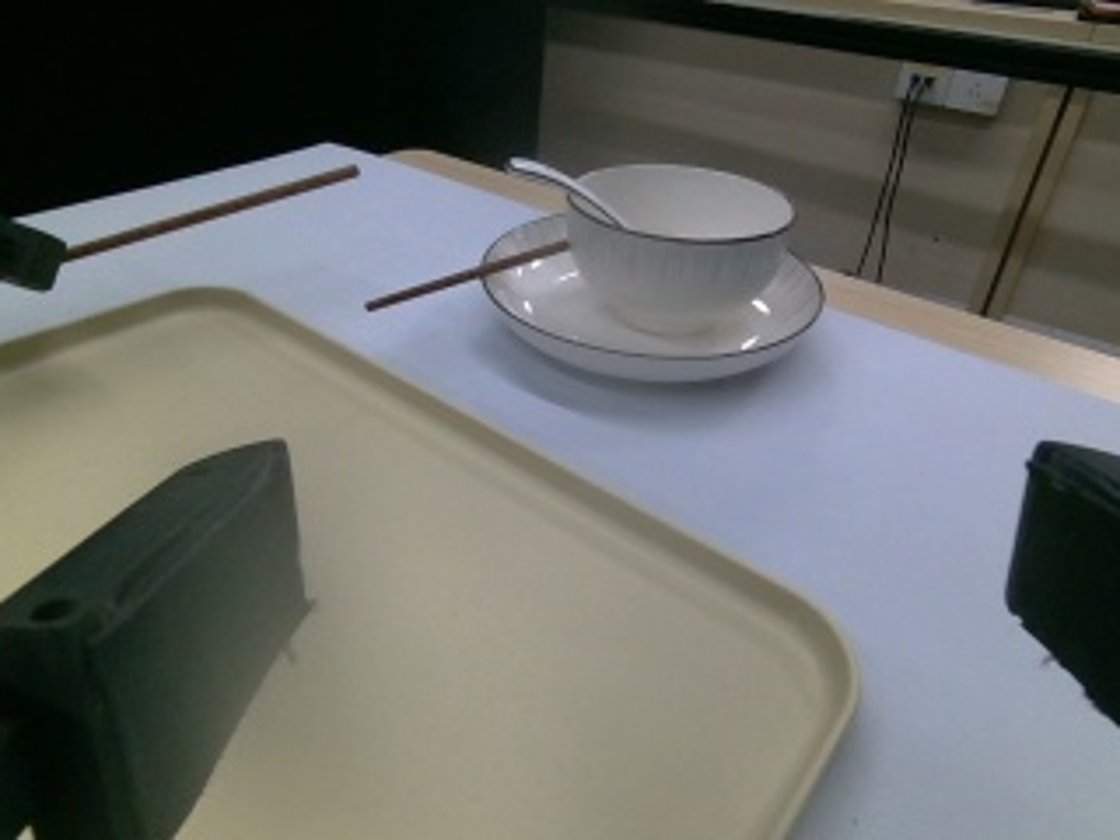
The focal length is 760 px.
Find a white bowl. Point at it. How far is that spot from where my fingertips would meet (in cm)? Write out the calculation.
Where the fingertips would meet: at (643, 463), depth ≈ 11.2 cm
White bowl: at (680, 271), depth ≈ 34.6 cm
Forward = object depth - fingertip depth = 34.6 - 11.2 = 23.4 cm
Right of the fingertips ≈ 3.5 cm
Down from the fingertips ≈ -7.4 cm
Distance = √(forward² + right² + down²) = √(23.4² + 3.5² + (-7.4)²) = 24.8 cm
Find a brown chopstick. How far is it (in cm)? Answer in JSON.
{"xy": [498, 264], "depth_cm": 41.0}
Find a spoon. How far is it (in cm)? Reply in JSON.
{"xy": [530, 169], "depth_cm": 38.1}
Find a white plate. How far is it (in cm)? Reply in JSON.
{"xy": [782, 316], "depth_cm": 39.5}
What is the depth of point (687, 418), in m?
0.353
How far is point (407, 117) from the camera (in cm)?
136.5
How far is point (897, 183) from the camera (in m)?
1.592
